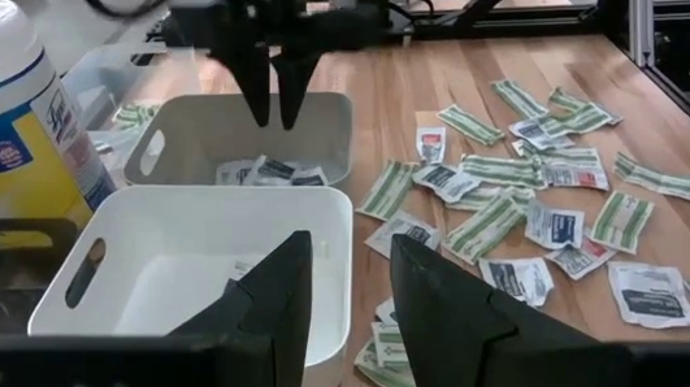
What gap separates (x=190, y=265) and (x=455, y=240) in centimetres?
23.6

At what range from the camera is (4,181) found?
0.930 ft

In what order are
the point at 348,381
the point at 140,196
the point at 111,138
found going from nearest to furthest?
the point at 348,381 < the point at 140,196 < the point at 111,138

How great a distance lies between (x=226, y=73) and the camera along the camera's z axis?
0.629 meters

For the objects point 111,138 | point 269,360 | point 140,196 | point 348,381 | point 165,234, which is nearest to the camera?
point 269,360

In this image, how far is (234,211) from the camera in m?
0.336

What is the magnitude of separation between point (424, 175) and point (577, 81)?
11.61 inches

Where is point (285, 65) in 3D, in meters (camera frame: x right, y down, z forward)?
(-0.048, -0.102, 0.330)

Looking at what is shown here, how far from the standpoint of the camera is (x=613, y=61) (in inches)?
24.18

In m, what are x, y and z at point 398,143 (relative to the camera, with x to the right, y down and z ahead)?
(0.061, -0.058, 0.489)

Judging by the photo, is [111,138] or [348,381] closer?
[348,381]

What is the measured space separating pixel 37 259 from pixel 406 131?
1.286 feet

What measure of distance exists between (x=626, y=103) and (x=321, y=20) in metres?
0.439

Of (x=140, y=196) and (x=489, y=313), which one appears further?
(x=140, y=196)

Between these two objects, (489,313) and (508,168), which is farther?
(508,168)

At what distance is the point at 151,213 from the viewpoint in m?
0.340

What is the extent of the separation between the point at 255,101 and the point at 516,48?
0.465 m

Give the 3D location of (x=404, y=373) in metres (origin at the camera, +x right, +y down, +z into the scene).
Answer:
(0.041, 0.124, 0.294)

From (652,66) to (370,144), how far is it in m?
0.420

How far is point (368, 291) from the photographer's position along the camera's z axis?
34.8cm

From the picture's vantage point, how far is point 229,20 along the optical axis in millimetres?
271

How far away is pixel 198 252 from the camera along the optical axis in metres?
0.370

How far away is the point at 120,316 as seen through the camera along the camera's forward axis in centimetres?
32.8
